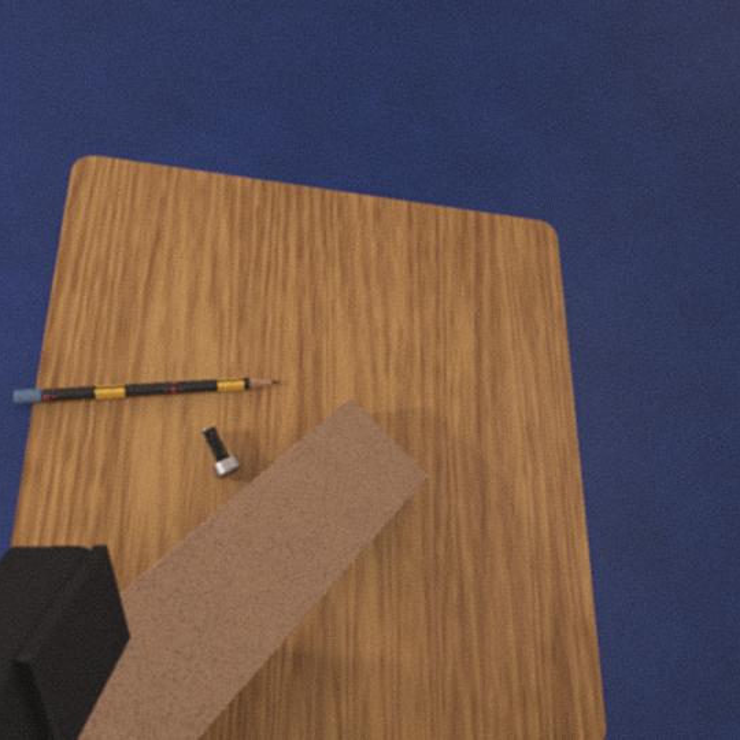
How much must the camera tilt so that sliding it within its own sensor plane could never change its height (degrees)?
Roughly 24°.
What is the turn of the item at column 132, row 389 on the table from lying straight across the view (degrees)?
Roughly 8°.
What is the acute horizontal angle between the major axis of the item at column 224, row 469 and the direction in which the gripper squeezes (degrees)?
Roughly 60°.
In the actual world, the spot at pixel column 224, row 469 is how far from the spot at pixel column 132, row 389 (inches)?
Roughly 3 inches.
